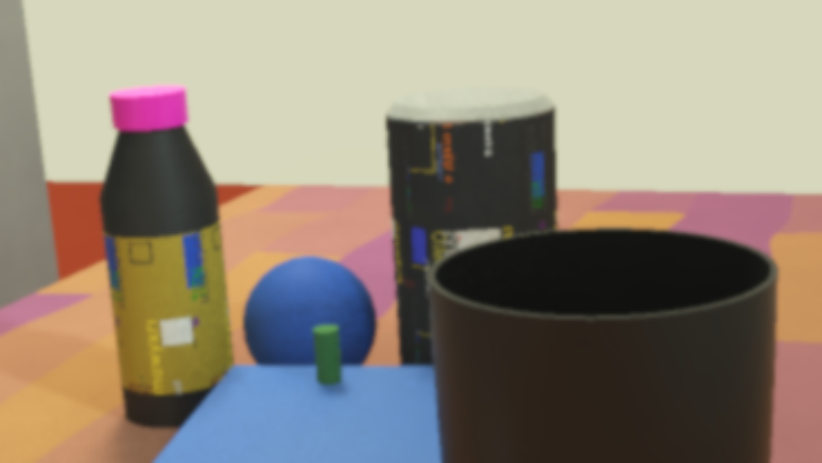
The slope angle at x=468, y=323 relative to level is 90°.
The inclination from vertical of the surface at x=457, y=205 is 0°.
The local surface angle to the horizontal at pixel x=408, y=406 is 0°.
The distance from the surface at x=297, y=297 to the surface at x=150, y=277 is 2.4 inches.
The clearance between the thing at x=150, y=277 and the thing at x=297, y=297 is 0.2 inches.
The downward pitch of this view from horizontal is 13°.
